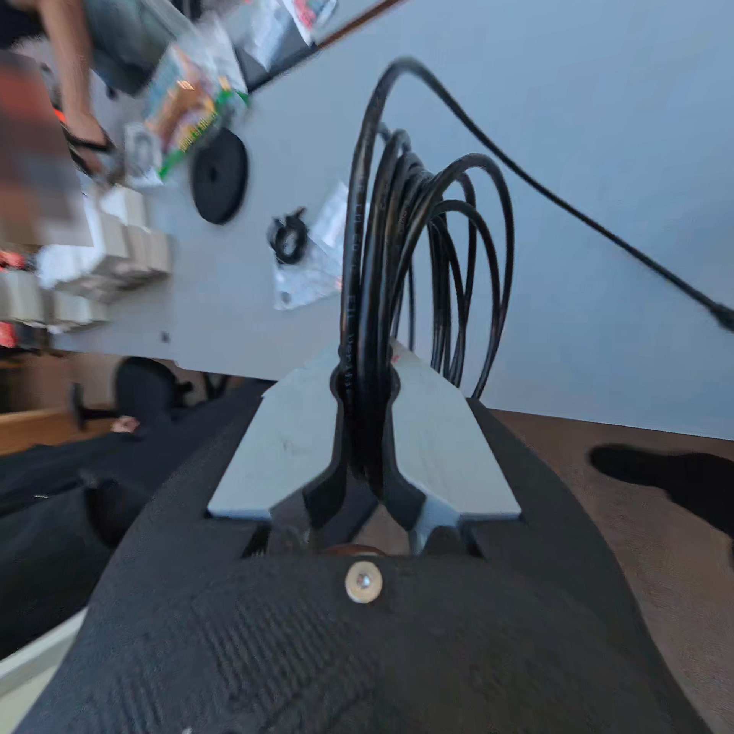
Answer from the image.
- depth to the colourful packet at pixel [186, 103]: 25.5 inches
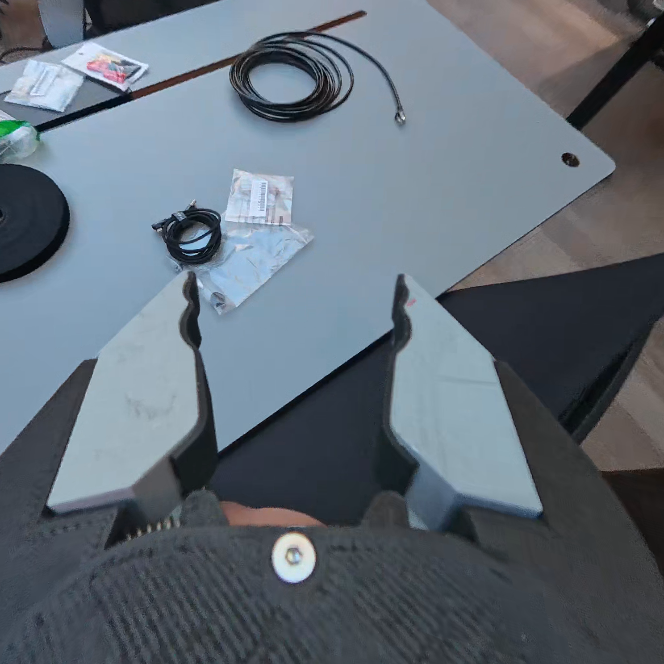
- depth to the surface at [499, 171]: 26.3 inches
